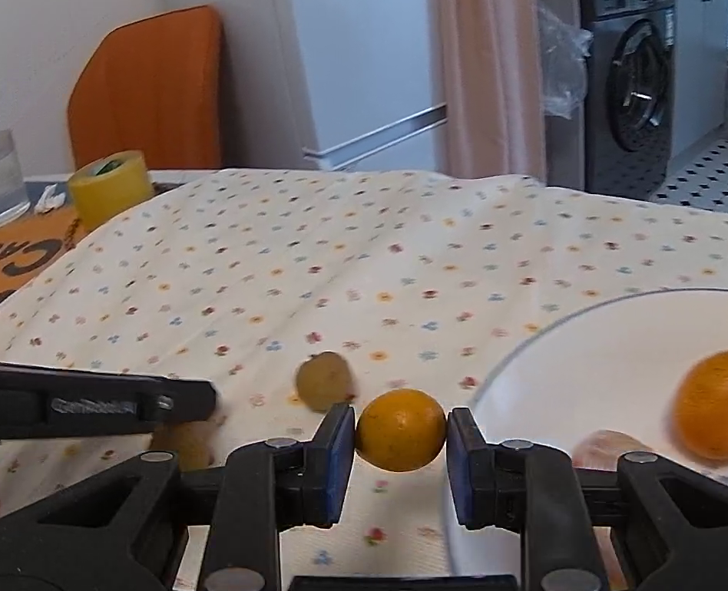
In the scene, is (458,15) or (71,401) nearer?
(71,401)

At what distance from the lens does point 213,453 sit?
24.4 cm

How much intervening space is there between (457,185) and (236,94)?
31.88 inches

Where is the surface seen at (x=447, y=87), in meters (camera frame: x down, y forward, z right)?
(-0.421, 1.100, 0.165)

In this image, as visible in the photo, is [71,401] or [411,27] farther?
[411,27]

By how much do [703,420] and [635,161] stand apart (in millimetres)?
1739

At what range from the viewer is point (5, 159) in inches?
21.99

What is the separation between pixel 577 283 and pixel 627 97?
1.50 metres

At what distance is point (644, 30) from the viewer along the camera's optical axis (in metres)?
1.47

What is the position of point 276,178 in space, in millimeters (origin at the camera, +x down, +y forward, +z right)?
(-106, 510, -80)

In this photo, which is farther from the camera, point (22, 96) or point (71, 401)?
point (22, 96)

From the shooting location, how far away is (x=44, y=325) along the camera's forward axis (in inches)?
13.32

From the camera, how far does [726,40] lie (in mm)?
1930

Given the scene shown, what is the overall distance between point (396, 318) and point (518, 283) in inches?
2.85

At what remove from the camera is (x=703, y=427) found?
17.7 centimetres

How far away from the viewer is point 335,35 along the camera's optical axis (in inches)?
35.81

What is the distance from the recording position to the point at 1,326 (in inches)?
14.17
